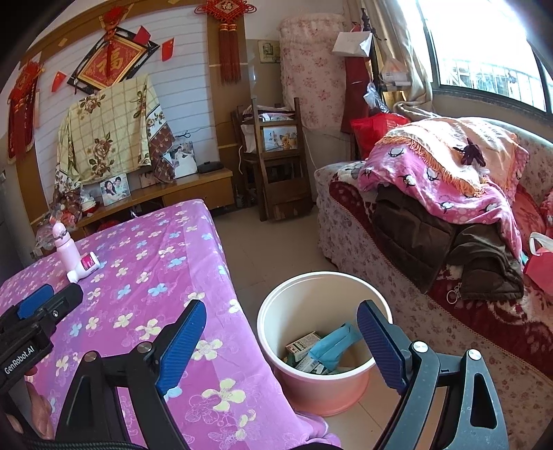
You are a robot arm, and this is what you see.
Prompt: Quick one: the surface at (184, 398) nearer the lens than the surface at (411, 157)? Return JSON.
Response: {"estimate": true}

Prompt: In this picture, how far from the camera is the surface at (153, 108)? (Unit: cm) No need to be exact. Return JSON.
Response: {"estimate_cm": 113}

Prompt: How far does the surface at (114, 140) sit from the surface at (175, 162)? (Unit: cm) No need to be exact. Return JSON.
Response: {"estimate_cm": 58}

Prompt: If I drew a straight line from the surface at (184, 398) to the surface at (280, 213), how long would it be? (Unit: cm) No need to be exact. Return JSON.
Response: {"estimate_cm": 143}

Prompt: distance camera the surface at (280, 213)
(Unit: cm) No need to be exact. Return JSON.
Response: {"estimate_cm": 155}

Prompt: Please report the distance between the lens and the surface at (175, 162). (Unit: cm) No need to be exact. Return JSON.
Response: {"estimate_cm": 152}

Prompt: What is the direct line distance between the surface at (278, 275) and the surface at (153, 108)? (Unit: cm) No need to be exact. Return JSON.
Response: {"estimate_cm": 148}

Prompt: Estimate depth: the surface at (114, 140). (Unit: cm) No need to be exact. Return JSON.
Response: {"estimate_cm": 111}

